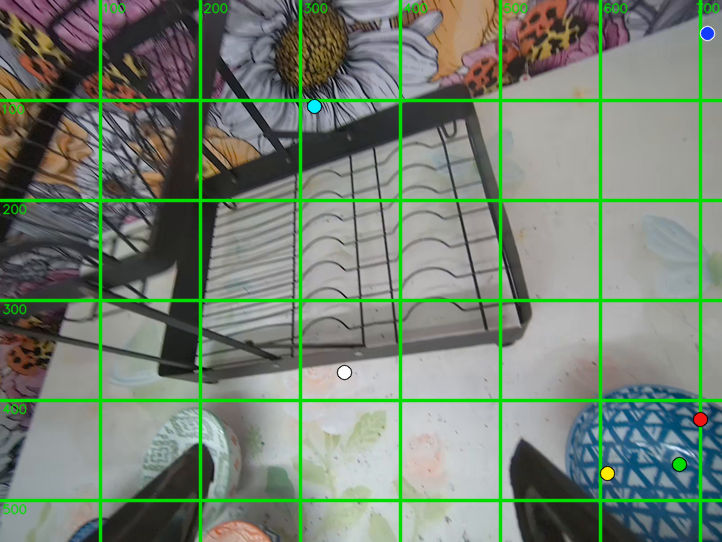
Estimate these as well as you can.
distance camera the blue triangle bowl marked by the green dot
0.222 m.
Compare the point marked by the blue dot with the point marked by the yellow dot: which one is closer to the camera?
The point marked by the yellow dot.
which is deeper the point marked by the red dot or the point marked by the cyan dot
The point marked by the cyan dot.
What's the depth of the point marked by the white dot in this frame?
0.349 m.
